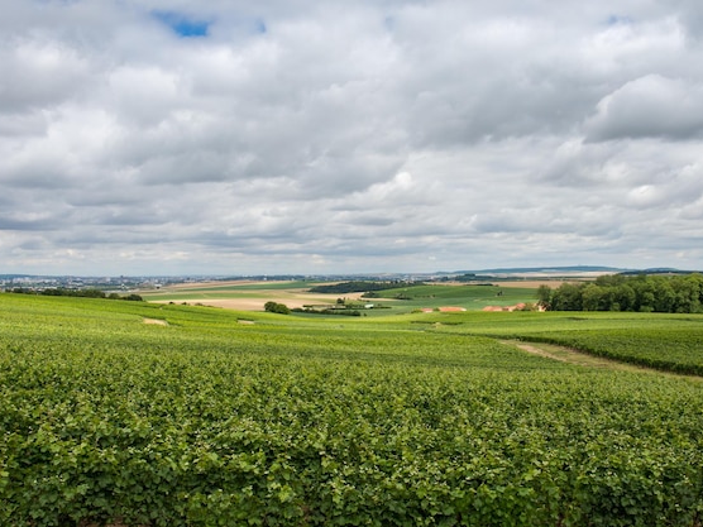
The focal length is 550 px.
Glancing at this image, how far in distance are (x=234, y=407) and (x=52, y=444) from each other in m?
5.74

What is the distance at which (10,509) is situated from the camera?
337 inches

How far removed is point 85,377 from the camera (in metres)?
19.6

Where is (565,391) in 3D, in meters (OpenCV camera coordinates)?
(9.18, 5.48, 23.41)

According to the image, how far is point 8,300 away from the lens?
74.6 metres

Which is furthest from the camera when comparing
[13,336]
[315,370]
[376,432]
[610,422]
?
[13,336]

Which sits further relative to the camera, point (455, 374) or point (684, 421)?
point (455, 374)

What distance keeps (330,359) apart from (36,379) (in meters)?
17.8

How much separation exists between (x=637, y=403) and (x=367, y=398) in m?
10.6

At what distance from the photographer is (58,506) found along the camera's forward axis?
895 cm

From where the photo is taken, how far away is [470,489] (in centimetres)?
931

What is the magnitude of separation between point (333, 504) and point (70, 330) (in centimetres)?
3957

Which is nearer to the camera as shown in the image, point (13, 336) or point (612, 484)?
point (612, 484)

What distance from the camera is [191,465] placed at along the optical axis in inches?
395

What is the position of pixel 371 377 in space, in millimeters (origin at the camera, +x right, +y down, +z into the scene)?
(869, 5033, 24209)

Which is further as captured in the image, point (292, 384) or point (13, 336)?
point (13, 336)

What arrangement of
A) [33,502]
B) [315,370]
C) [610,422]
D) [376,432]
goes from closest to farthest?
1. [33,502]
2. [376,432]
3. [610,422]
4. [315,370]

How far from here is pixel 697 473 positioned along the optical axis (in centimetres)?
1107

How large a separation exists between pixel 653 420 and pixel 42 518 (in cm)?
1666

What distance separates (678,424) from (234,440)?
530 inches

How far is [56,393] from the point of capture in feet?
54.9

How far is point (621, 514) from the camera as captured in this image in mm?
10504

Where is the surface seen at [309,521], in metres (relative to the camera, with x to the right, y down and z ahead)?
(-0.73, 4.43, 9.43)
